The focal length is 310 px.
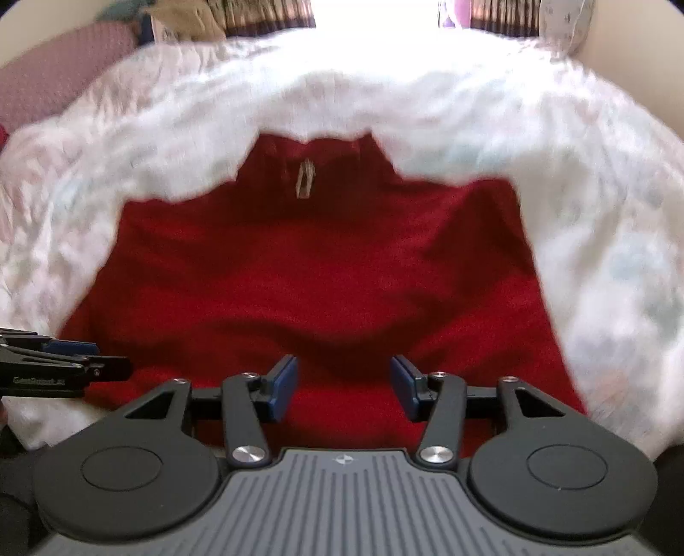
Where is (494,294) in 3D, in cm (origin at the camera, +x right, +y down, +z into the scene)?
(11.0, 0.8, 21.6)

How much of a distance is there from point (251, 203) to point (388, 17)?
8.675 feet

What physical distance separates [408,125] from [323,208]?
219 mm

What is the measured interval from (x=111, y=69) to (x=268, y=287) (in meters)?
1.26

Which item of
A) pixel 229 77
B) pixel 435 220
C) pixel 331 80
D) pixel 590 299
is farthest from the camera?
pixel 229 77

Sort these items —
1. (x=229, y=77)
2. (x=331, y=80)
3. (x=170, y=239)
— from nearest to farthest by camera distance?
1. (x=170, y=239)
2. (x=331, y=80)
3. (x=229, y=77)

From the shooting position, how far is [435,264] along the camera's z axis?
248 millimetres

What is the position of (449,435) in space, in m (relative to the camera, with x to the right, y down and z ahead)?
(0.023, 0.034, 0.062)

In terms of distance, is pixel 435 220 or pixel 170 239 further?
pixel 170 239

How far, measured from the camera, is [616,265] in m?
0.22

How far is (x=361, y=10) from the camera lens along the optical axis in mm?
1828

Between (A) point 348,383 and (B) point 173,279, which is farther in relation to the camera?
(B) point 173,279

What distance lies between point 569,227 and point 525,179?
0.262ft

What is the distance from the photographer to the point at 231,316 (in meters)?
0.24

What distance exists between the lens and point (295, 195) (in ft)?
1.02

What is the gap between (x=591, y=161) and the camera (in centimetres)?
33.0

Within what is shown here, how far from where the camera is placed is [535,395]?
0.07 metres

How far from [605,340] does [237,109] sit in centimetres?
67.2

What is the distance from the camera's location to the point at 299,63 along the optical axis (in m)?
0.72

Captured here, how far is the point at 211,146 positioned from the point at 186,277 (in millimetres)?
286

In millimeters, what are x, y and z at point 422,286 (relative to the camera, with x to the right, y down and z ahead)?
(59, 2, 235)

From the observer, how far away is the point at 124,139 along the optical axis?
0.57 m

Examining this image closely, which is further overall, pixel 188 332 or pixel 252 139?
pixel 252 139
